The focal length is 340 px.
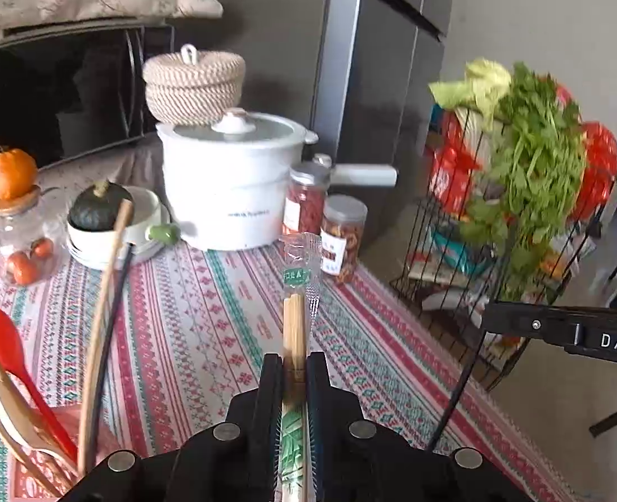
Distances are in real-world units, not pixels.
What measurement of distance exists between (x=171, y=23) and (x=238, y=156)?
0.433m

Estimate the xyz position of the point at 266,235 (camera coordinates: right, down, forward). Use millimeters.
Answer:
(-66, -25, 543)

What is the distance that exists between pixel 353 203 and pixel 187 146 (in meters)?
0.244

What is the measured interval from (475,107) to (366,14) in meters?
0.352

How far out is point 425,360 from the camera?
391 millimetres

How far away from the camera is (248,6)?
2.209 feet

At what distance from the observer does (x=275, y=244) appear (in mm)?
586

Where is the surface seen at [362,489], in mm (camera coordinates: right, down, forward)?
(12, 51, 61)

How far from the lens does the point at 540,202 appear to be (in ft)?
1.025

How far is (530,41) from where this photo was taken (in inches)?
69.46

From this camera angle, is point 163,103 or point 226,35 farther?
point 226,35

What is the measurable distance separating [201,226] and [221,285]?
0.329 feet

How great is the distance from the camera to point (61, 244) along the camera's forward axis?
0.470 metres

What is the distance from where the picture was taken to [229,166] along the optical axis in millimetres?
449

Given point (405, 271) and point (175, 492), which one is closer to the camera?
point (175, 492)

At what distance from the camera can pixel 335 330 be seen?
430mm

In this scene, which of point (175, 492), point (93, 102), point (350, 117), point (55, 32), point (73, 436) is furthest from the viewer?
point (350, 117)

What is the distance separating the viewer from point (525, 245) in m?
0.368

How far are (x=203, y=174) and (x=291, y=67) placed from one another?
40.6 cm

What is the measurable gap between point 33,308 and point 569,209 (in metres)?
0.703

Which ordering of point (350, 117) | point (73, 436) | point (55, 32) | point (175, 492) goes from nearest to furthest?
point (175, 492)
point (73, 436)
point (55, 32)
point (350, 117)

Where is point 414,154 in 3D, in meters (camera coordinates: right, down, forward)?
(0.444, -0.409, 1.359)

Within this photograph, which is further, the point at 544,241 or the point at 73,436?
the point at 544,241
